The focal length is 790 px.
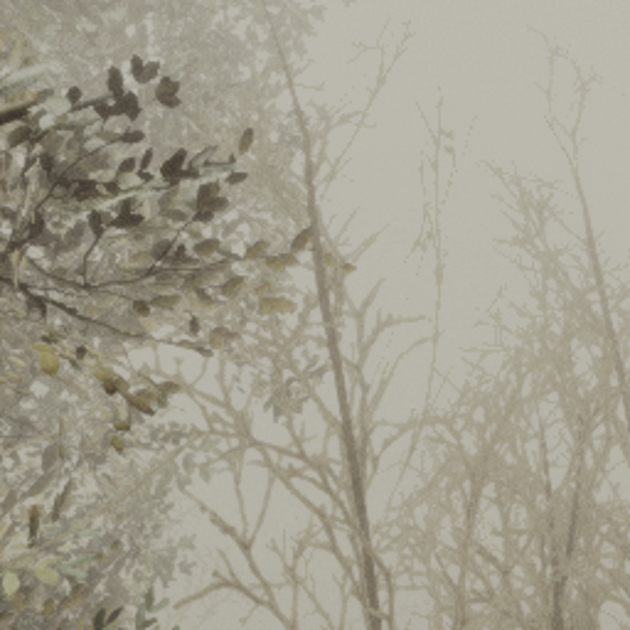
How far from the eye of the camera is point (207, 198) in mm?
4022

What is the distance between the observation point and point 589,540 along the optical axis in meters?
6.80

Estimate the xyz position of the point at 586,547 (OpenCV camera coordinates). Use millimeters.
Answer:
(2703, 2306, 7300)

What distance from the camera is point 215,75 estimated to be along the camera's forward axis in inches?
414

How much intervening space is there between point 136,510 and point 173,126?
6.35m

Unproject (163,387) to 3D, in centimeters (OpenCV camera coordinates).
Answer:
(-73, 39, 416)

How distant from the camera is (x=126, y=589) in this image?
453 inches

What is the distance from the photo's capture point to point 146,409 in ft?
9.91

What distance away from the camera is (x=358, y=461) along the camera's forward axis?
6.60m

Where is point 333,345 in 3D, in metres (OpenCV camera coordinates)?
(0.19, 0.26, 6.22)

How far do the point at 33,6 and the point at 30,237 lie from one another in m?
4.34

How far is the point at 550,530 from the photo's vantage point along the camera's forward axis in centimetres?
653

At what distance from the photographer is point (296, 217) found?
6.94 m

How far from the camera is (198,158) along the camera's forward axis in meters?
3.55
